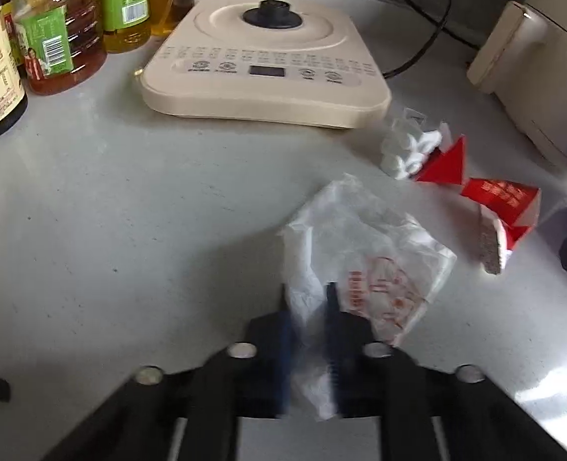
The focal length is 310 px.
Question: In this photo, does the spot at pixel [182, 347] lie less than 6.6 inches from the point the shot was taken from?
Answer: yes

Question: what depth is the spot at pixel [306, 68] at
Answer: Approximately 7.4 inches.

Question: Give the depth of the spot at pixel [466, 46] relative to the camera.
Answer: It's roughly 12.1 inches from the lens.

Question: What's the distance from my viewpoint to the spot at pixel [297, 238]?
Answer: Estimated at 5.1 inches.

Question: Ranking the spot at pixel [81, 358] and the spot at pixel [486, 258] by distance from the camera, which comes out farther?
Answer: Probably the spot at pixel [486, 258].

Question: Taking depth into account, what's the distance between the spot at pixel [182, 347] and the spot at pixel [297, 238]?
Answer: About 2.6 inches, straight-line.

Question: camera to the spot at pixel [319, 451] distance pls
Answer: Roughly 3.8 inches from the viewpoint.

